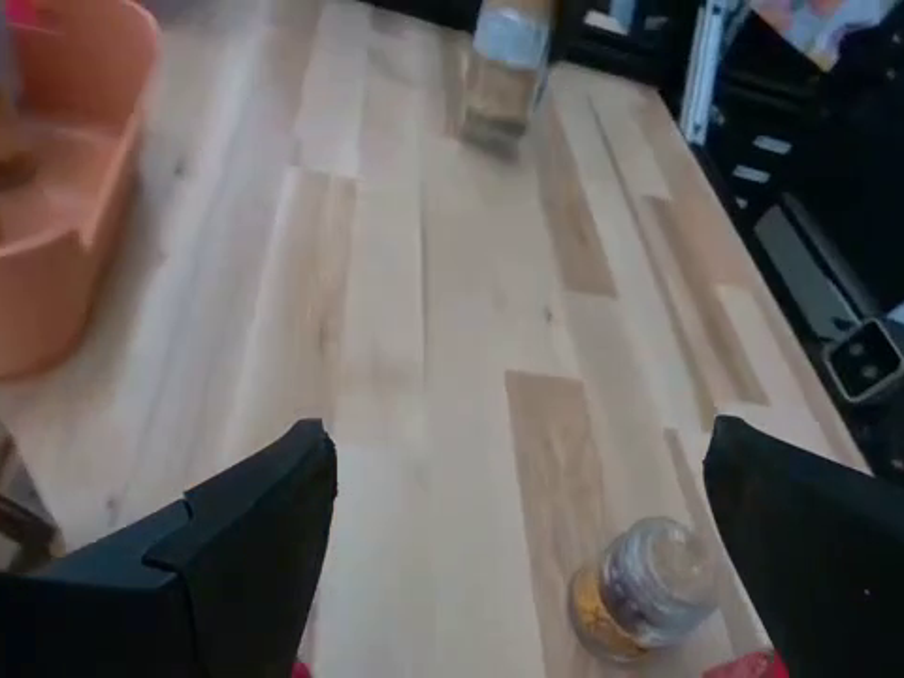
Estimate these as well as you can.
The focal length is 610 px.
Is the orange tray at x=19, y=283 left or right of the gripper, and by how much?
0.161 m left
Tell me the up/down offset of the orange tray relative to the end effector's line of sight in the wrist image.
0.005 m up
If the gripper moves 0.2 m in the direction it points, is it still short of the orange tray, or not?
No
